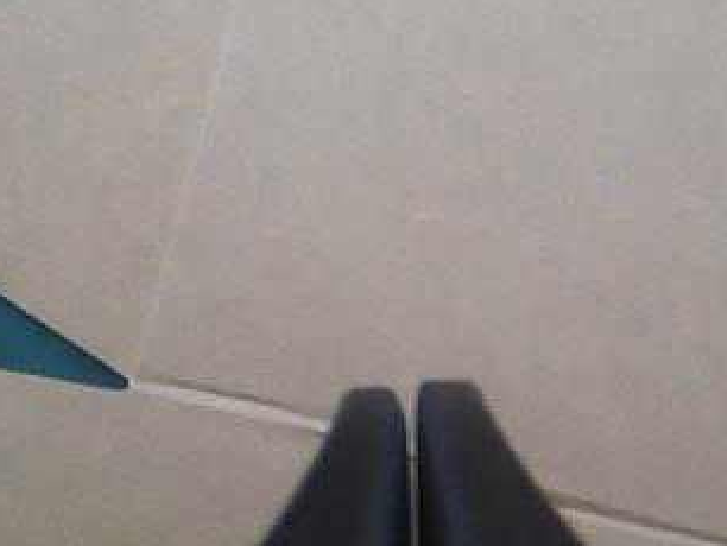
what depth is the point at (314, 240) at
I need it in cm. ~30.8 centimetres
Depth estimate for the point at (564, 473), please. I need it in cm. ~29.1 centimetres
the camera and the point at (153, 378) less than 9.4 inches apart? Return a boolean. false
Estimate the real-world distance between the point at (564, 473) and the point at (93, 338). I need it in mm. ~124 millimetres
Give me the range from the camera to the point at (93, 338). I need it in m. ~0.310 metres
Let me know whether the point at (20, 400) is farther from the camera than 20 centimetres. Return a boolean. true
